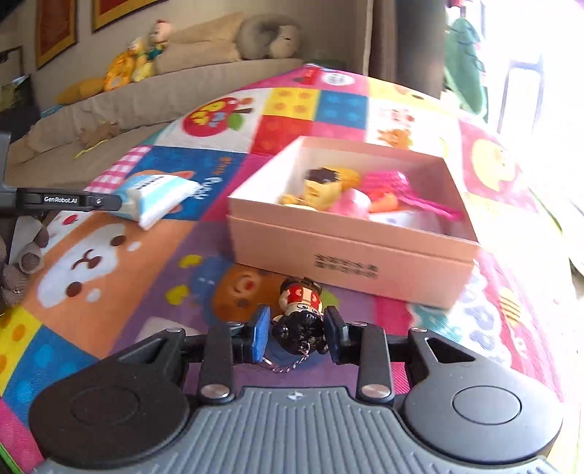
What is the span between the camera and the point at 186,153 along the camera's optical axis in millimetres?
447

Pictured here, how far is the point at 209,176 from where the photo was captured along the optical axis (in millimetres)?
406

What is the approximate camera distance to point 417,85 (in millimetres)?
857

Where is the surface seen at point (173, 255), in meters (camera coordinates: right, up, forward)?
(-0.126, -0.009, 0.262)

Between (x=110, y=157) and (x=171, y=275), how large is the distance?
3.156 ft

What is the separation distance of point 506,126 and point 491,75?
2.061 ft

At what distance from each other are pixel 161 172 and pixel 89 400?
44.4cm

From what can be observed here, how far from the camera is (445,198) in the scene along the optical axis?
0.274m

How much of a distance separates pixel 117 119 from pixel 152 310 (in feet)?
5.163

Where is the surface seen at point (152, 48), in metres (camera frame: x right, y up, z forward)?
(-0.829, 1.149, 1.092)

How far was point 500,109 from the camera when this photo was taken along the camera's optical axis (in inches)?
85.03

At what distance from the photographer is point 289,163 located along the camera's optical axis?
31.8 cm

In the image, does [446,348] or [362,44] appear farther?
[362,44]

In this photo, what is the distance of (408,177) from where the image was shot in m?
0.335

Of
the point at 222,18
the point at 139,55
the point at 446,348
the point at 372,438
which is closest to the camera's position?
the point at 372,438

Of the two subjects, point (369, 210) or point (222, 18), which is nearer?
point (369, 210)

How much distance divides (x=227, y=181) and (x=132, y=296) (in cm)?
23.5

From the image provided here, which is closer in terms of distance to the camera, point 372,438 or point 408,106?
point 372,438

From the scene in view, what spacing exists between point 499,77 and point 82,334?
3689 millimetres

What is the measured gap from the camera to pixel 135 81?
1109mm

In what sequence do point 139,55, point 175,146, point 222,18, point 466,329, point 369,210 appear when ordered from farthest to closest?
point 139,55 → point 222,18 → point 175,146 → point 369,210 → point 466,329

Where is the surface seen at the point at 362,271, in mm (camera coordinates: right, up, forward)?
(52, -19, 206)

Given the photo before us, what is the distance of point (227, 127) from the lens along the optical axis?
1.536 ft
